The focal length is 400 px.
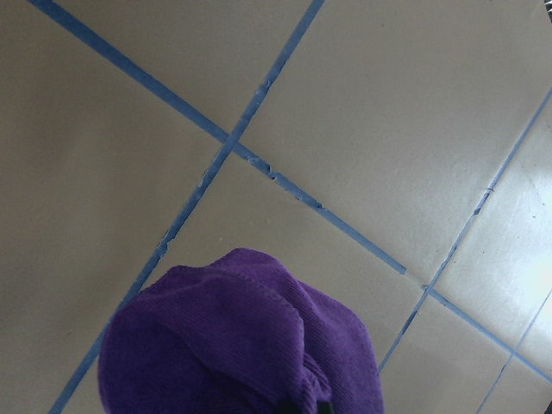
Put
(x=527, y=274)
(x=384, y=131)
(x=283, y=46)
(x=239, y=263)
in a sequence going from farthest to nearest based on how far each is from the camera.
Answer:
(x=527, y=274) > (x=384, y=131) > (x=283, y=46) > (x=239, y=263)

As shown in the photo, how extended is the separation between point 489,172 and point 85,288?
1.802 feet

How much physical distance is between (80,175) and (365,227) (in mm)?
316

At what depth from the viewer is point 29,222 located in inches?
11.46

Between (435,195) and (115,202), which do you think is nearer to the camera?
(115,202)

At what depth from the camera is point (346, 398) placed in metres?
0.163

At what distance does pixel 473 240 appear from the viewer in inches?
24.45

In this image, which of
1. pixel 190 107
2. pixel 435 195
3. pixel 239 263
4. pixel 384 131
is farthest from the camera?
pixel 435 195

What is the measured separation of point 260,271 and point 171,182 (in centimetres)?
17.9

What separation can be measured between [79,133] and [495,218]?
0.605 meters

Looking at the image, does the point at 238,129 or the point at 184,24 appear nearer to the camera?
the point at 184,24

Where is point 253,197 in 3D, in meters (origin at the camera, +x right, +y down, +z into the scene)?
(-0.022, -0.011, 0.386)

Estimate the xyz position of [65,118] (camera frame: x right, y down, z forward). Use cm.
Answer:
(-14.9, -6.4, 28.4)

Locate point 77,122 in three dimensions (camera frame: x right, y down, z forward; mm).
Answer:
(-143, -62, 288)

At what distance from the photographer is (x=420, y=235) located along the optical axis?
1.789ft

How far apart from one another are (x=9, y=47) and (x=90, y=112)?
61mm

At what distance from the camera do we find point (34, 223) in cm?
29.3

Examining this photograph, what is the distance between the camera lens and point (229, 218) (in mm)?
379

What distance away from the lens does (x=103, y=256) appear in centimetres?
32.6

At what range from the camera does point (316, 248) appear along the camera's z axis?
1.478 feet

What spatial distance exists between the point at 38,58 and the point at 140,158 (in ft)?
0.310

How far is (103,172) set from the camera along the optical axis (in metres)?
0.307
